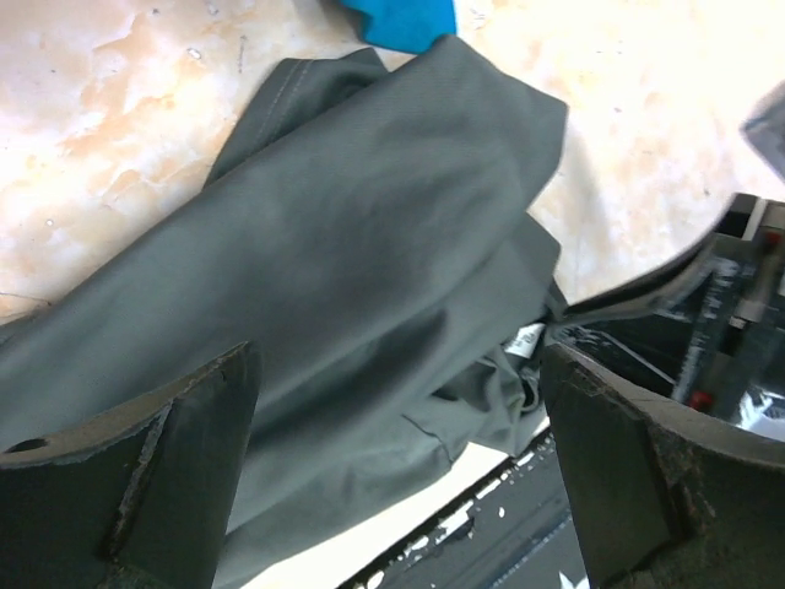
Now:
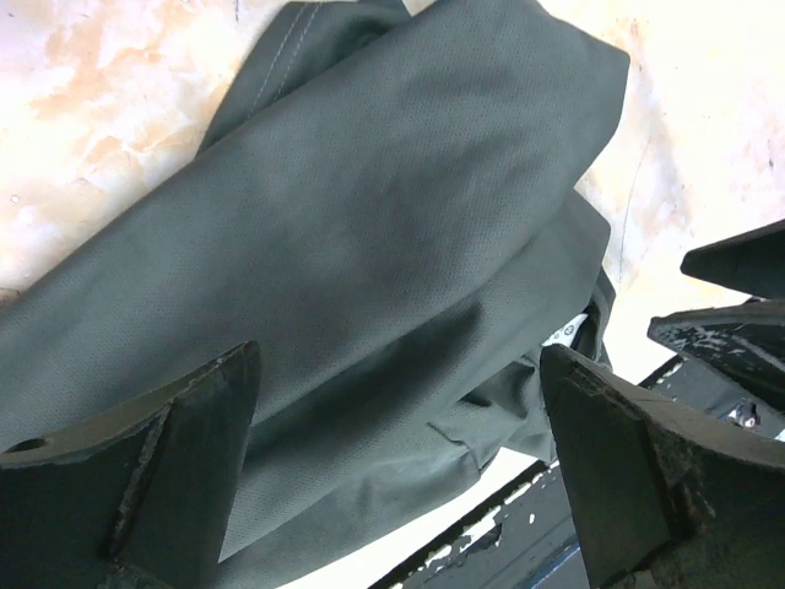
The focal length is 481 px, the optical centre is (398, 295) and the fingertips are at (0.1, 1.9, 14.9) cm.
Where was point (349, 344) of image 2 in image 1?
[334, 343]
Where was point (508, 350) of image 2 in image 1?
[471, 350]
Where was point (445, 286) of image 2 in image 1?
[417, 293]
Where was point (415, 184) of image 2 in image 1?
[390, 210]
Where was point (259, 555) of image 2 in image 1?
[255, 535]
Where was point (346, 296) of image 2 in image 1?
[332, 302]
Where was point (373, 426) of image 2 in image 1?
[356, 415]
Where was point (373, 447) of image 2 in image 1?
[356, 435]
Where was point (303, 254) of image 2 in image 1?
[296, 268]
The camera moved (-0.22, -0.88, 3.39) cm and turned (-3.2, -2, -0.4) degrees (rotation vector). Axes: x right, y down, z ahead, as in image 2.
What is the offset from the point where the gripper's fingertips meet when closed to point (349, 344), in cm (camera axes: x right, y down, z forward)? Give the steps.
Same point in image 1: (334, 343)
Lens distortion: small
With the camera's turn undone = (334, 343) rotated by (3.2, 2, 0.4) degrees = (351, 315)
Parallax in y = 315 - 344 = -29 px
Pixels from centre = 315 - 295 = 20 px
Depth = (focal length * move down - pixels from centre * move ahead) / parallax = (481 * (-0.88) - 20 * 3.39) / (-29) = (-423.28 - 67.8) / (-29) = -491.08 / (-29) = 16.9 cm
Right of the camera = (x - centre x) * depth / focal length = (349 - 398) * 16.9 / 481 = -1.7 cm
Down from the camera = (y - centre y) * depth / focal length = (344 - 295) * 16.9 / 481 = 1.7 cm
Offset = (right, down, depth) - fingertips = (-1.7, 1.7, 16.9) - (0.1, 1.9, 14.9) = (-1.8, -0.2, 2.0) cm
Between the fingers? maybe
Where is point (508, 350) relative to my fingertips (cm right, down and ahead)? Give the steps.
Same point in image 1: (471, 350)
Lens distortion: small
With the camera's turn undone = (471, 350) rotated by (3.2, 2, 0.4) degrees = (488, 324)
Parallax in y = 324 - 350 = -26 px
Pixels from centre = 324 - 295 = 29 px
Depth = (focal length * move down - pixels from centre * move ahead) / parallax = (481 * (-0.88) - 29 * 3.39) / (-26) = (-423.28 - 98.31) / (-26) = -521.59 / (-26) = 20.1 cm
Right of the camera = (x - centre x) * depth / focal length = (508 - 398) * 20.1 / 481 = 4.6 cm
Down from the camera = (y - centre y) * depth / focal length = (350 - 295) * 20.1 / 481 = 2.3 cm
Offset = (right, down, depth) - fingertips = (4.6, 2.3, 20.1) - (0.1, 1.9, 14.9) = (4.5, 0.4, 5.2) cm
Between the fingers? no
